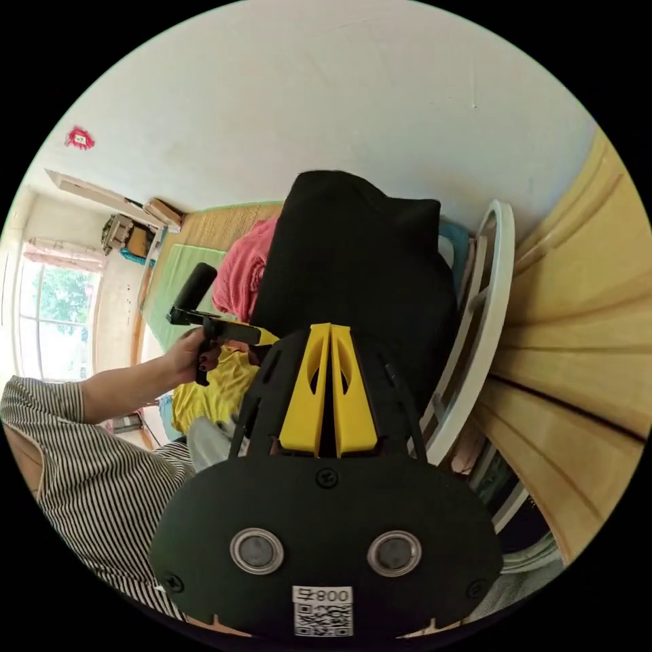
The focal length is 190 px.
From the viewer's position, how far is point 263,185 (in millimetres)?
579

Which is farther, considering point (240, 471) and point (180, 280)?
point (180, 280)

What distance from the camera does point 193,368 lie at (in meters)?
0.26

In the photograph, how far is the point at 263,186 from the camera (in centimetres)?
58.2

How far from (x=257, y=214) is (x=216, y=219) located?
1.114ft

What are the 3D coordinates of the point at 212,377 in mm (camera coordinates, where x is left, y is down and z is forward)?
(316, 119, 455)

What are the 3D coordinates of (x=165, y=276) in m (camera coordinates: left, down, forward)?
(1.192, -0.415, 1.052)

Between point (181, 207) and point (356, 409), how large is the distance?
5.110 feet

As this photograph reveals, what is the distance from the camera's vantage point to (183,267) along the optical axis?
94.2 cm

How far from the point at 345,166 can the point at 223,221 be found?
2.455ft

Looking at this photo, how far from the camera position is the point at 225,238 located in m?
0.80

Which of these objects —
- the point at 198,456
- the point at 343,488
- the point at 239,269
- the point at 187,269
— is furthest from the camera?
the point at 187,269

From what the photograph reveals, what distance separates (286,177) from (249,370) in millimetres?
612

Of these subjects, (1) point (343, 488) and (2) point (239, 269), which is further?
(2) point (239, 269)

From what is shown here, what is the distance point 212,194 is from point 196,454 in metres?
1.06

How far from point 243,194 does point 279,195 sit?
19.5 centimetres

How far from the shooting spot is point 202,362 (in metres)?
0.26

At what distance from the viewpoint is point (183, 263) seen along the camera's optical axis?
0.94 meters

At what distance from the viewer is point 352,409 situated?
2.80 inches

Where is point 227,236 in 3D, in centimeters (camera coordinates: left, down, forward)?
(49.8, -47.4, 79.1)

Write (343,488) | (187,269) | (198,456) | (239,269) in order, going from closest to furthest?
(343,488) < (198,456) < (239,269) < (187,269)

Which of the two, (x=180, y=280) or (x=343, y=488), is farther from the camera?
(x=180, y=280)

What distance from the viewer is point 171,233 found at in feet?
3.61
